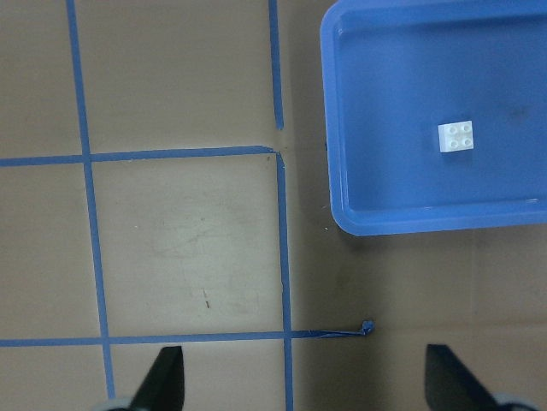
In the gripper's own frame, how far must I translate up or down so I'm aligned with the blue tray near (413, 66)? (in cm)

up: 18.8

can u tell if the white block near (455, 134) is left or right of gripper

right

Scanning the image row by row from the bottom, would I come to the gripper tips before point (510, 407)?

no

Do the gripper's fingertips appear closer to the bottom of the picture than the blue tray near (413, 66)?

yes

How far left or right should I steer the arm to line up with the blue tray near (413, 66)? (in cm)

right: 14.8

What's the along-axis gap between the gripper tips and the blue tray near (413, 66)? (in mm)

336

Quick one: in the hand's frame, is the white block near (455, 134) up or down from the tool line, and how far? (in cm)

up: 10.7

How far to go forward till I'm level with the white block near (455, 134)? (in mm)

316

